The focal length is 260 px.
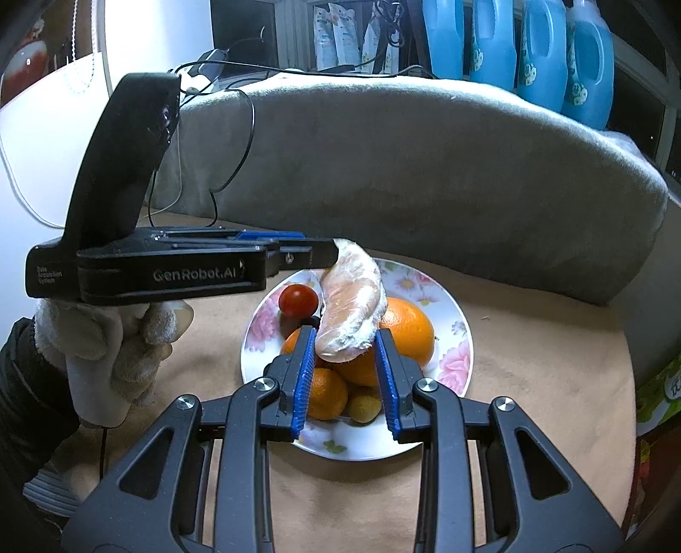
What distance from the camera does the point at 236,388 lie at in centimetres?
19.1

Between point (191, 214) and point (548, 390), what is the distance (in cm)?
53.9

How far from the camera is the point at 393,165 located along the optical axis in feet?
0.729

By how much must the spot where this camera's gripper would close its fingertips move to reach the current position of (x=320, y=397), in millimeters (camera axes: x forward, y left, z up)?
(20, 15, -44)

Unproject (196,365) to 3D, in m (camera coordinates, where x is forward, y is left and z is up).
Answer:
(0.204, 0.136, -0.090)

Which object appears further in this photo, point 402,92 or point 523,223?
point 523,223

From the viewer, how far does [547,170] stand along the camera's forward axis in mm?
158

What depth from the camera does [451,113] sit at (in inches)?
6.65

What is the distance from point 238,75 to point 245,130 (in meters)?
0.637

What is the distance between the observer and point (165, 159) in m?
0.323

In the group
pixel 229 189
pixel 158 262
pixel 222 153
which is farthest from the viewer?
pixel 229 189

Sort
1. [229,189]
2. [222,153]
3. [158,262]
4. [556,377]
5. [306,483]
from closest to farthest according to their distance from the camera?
[158,262] < [306,483] < [556,377] < [222,153] < [229,189]

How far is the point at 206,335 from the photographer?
229 millimetres

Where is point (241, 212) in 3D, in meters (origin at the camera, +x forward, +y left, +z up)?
(0.343, 0.142, 0.079)

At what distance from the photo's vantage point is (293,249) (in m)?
0.136

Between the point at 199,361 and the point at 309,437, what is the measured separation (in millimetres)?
133

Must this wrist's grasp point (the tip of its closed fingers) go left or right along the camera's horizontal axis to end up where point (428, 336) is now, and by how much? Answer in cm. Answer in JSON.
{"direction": "right", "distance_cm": 5.4}

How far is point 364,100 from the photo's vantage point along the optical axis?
189 millimetres

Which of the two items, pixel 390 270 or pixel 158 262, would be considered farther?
pixel 390 270

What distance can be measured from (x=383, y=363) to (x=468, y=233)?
195 millimetres

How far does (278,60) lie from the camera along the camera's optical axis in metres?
0.740

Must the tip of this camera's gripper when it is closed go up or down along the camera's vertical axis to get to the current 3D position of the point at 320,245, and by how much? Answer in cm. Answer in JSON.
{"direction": "up", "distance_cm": 5.0}

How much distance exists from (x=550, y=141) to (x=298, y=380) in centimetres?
23.8

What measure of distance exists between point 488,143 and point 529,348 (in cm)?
18.5

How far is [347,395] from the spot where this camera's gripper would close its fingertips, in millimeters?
56

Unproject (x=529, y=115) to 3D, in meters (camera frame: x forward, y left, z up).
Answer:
(0.141, -0.148, 0.123)

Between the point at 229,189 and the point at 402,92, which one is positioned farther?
the point at 229,189
